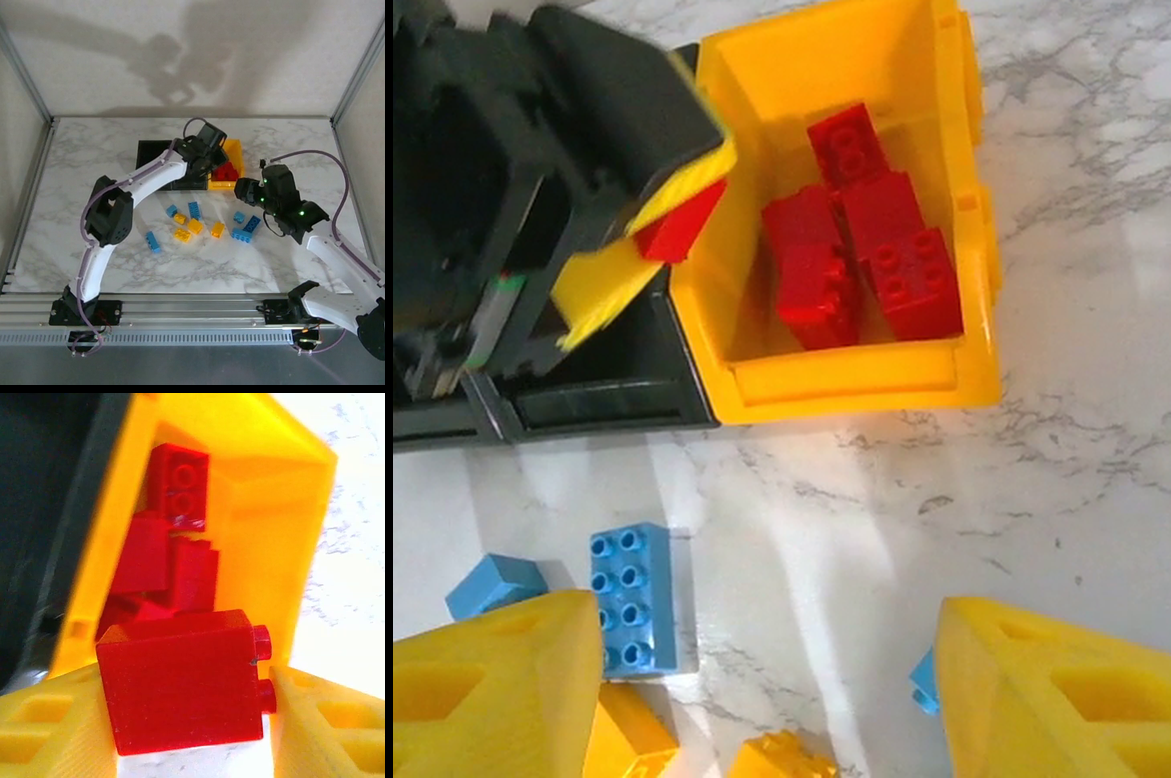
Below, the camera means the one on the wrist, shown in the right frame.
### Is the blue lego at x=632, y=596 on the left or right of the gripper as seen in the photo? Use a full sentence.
The side of the gripper that the blue lego at x=632, y=596 is on is the left.

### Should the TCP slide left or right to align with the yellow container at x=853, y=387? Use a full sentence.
To bring the tool in line with the yellow container at x=853, y=387, nudge it right.

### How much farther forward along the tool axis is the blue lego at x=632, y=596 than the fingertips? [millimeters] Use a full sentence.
Ignoring sideways offset, the blue lego at x=632, y=596 is ahead of the fingertips along the approach axis by 161 mm.

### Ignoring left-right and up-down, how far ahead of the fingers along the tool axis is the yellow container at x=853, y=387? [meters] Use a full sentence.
The axial distance from the jaws to the yellow container at x=853, y=387 is 0.178 m.

